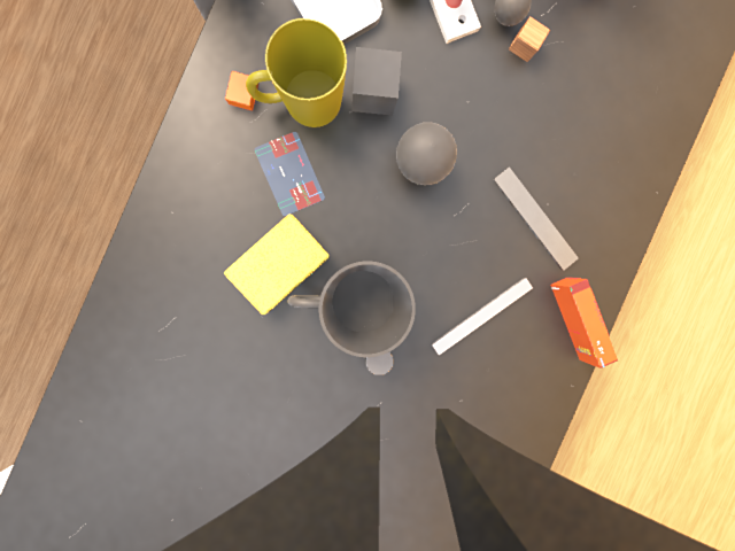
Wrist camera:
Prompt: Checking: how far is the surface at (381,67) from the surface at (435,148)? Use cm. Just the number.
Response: 10.6

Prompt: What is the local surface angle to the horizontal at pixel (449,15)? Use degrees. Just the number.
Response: 0

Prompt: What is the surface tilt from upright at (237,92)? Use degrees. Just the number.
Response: 90

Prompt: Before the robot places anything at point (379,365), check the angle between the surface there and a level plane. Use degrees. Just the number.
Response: 0

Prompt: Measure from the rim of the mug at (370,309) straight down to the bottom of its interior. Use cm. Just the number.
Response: 7.7

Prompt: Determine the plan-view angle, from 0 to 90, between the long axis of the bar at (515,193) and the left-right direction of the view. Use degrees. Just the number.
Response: 51

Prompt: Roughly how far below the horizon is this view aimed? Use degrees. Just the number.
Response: 86

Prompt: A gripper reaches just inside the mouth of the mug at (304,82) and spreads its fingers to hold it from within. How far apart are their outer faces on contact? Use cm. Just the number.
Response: 7.3

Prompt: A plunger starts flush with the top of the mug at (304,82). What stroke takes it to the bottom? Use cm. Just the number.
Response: 8.5

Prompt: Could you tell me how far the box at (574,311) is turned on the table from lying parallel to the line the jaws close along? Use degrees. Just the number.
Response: 67

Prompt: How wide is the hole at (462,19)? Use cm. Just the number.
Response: 1.1

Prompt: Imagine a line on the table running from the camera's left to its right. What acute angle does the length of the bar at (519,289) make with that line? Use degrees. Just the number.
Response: 35

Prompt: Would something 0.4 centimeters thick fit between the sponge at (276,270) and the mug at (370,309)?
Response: yes

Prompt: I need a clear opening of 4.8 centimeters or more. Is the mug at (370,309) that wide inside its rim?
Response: yes

